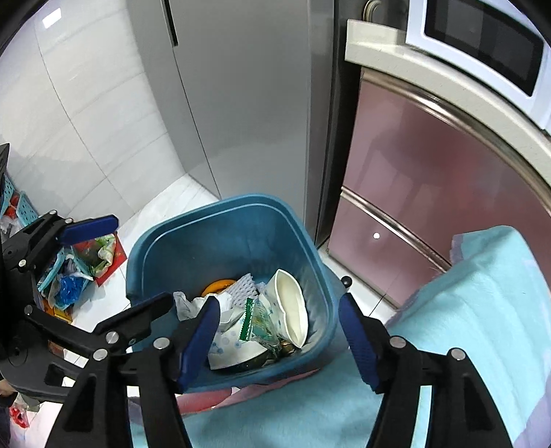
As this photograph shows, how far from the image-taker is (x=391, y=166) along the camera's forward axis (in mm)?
422

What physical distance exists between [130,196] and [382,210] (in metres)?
1.251

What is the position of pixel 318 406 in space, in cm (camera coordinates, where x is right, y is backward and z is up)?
(2.5, -9.5, -10.3)

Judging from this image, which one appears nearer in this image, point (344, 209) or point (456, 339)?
point (456, 339)

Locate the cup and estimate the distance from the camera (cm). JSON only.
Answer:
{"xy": [290, 308], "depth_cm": 25.1}

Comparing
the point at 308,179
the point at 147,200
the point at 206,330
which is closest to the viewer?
the point at 206,330

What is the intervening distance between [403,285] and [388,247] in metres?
0.166

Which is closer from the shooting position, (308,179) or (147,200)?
(308,179)

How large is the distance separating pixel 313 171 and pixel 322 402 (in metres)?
0.487

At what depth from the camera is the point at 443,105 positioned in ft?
0.814

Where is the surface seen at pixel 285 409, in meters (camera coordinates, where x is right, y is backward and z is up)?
(0.006, -0.096, -0.105)

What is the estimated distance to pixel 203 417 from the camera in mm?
96

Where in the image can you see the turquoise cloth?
(476,301)

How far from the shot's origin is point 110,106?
0.714 m

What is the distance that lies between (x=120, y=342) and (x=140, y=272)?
153 millimetres

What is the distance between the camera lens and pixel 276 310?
0.815 feet

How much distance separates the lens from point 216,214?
0.837ft

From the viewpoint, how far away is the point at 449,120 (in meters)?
0.256

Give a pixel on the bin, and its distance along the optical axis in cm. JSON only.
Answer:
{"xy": [218, 206], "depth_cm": 25.3}

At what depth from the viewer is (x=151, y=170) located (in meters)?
1.114
